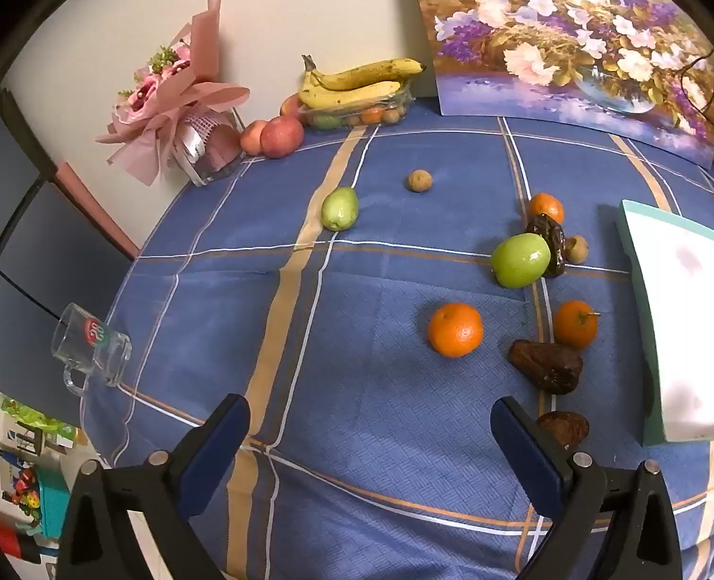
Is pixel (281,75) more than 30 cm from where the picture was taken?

Yep.

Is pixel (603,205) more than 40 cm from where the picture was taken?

Nope.

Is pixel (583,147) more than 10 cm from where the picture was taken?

Yep.

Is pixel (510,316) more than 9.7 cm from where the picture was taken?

Yep.

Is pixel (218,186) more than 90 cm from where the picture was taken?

Nope.

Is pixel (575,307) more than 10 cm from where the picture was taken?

Yep.

